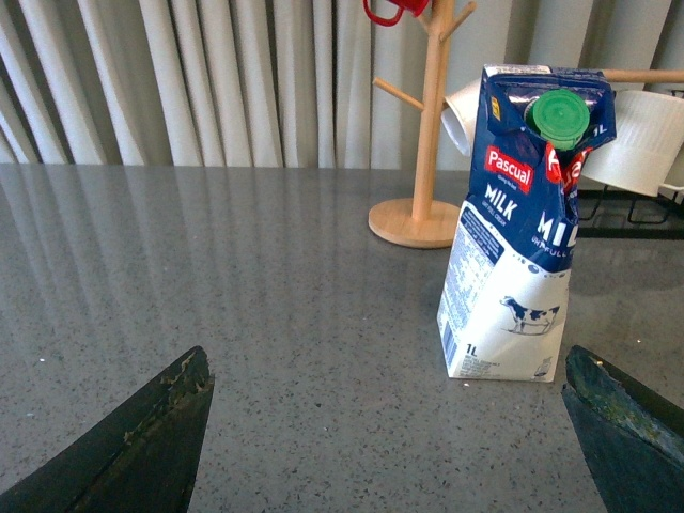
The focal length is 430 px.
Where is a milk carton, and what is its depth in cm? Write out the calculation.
Location: (502, 312)
Edge pixels: (498, 379), (555, 69)
Span in pixels = sqrt((555 - 498)^2 + (379 - 69)^2) = 315 px
Actual span ≈ 19.9 cm
Depth = focal length * actual span / span in pixels = 430 * 19.9 / 315 = 27.2 cm
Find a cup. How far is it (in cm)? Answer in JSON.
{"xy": [635, 165], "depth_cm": 44.3}
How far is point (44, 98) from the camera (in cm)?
68.8
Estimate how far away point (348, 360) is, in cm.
32.0
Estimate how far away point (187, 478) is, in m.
0.09
